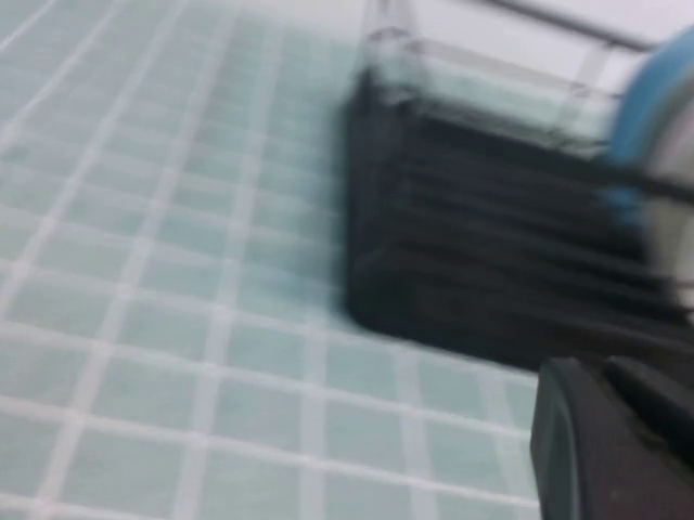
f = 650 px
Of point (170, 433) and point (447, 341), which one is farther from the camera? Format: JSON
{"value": "point (447, 341)"}
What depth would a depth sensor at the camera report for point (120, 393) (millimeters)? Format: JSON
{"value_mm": 292}
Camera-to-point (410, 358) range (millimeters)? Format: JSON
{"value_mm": 358}
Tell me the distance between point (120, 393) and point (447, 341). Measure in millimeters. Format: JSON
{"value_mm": 176}
